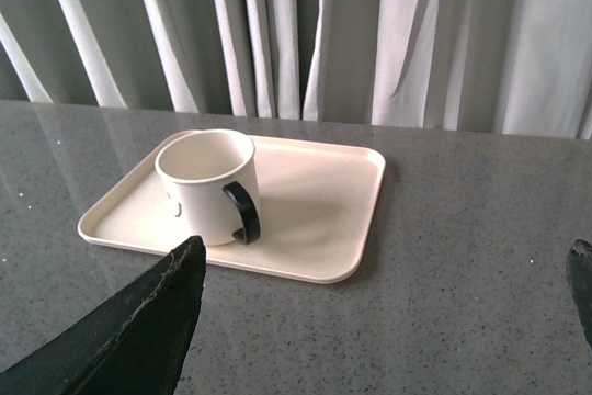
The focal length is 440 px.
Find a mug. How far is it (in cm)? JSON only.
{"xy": [205, 169], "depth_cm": 45.7}
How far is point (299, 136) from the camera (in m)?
0.631
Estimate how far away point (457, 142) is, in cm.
60.9
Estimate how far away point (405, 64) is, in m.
0.566
